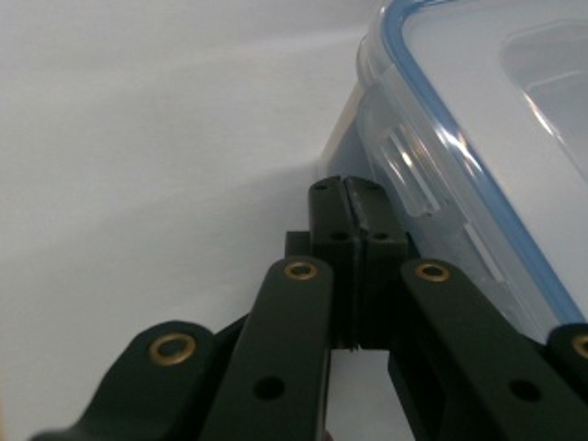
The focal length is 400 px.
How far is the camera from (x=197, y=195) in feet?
0.462

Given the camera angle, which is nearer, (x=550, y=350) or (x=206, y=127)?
(x=550, y=350)

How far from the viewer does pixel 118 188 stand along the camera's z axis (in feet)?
0.446

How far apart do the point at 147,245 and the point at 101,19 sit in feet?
0.309

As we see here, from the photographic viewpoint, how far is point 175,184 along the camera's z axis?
0.140 metres

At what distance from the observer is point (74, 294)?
0.122 meters

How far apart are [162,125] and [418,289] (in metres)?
0.114

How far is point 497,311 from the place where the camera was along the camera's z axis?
6.4cm

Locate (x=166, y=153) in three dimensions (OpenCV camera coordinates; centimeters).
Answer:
(-4.5, -2.4, 14.4)

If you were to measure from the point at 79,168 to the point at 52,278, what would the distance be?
0.037 meters

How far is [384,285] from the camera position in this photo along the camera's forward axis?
8.4 centimetres

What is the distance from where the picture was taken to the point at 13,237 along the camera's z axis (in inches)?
4.91

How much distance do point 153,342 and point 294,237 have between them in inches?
1.66

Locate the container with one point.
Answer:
(561, 157)

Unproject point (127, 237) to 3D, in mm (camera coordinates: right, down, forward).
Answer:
(-53, 6, 131)

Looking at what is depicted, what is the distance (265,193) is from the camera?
0.146 metres

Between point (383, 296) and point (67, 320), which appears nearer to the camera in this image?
point (383, 296)

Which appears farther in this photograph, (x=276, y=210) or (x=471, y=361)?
(x=276, y=210)
